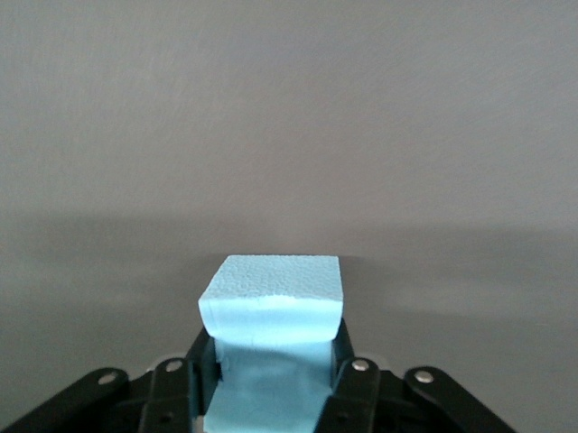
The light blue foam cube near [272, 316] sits 135mm from the camera.
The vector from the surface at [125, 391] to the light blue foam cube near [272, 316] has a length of 54mm.
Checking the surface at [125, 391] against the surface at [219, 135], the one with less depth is the surface at [125, 391].
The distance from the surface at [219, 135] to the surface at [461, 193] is 140mm.
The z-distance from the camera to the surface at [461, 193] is 196mm.
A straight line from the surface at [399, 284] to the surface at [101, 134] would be 193mm long.
